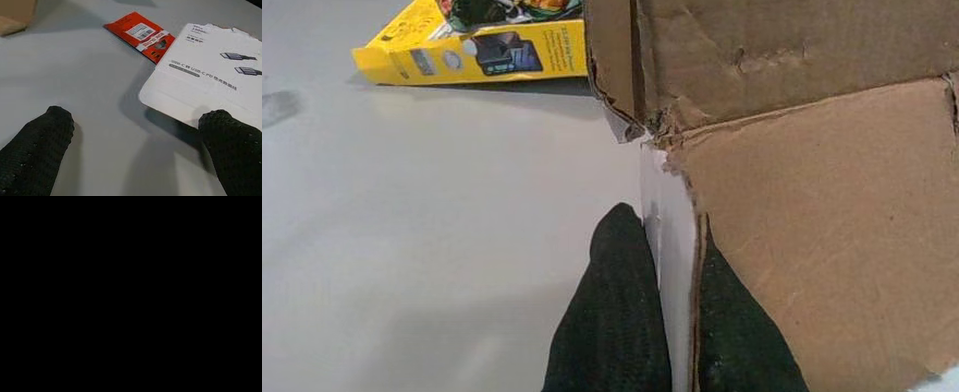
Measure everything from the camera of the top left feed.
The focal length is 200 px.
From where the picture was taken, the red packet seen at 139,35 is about 18 centimeters away.
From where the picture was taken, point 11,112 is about 9 centimeters away.
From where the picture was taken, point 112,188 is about 9 centimeters away.
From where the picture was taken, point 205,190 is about 10 centimeters away.
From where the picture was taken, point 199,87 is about 12 centimeters away.
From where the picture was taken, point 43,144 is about 7 centimeters away.
